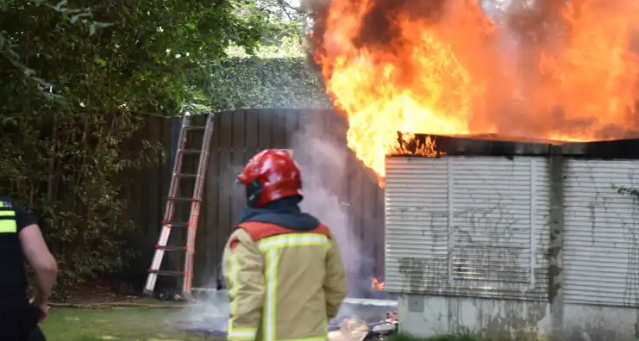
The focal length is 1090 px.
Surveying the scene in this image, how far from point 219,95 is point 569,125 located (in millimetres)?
15443

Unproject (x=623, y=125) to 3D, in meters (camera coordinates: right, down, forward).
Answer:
(3.04, -0.45, 10.99)

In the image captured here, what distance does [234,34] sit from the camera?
55.5 ft

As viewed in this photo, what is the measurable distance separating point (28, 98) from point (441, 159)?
14.6ft

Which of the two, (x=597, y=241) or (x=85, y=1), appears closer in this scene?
(x=597, y=241)

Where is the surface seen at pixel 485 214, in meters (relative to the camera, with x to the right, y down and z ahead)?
(1.44, 0.38, 9.49)

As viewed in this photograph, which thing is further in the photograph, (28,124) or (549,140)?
(28,124)

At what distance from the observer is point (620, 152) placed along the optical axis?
912 centimetres

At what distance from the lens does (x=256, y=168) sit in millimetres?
4525

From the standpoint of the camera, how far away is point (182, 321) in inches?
444

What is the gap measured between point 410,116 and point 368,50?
0.82 m

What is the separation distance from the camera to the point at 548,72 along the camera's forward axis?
12121 mm

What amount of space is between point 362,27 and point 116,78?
3.52 metres

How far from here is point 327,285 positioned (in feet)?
15.3

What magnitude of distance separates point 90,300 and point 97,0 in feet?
12.0

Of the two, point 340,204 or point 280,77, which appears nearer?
point 340,204

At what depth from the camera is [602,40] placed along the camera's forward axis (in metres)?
11.7

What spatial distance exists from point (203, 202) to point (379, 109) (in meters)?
3.56

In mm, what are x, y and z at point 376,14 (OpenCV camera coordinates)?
(592, -1629, 11336)

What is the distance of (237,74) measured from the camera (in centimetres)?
2792

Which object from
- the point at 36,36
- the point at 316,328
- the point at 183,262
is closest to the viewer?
the point at 316,328

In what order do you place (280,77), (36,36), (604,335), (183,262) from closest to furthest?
(604,335)
(36,36)
(183,262)
(280,77)

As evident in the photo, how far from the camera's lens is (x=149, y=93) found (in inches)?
565
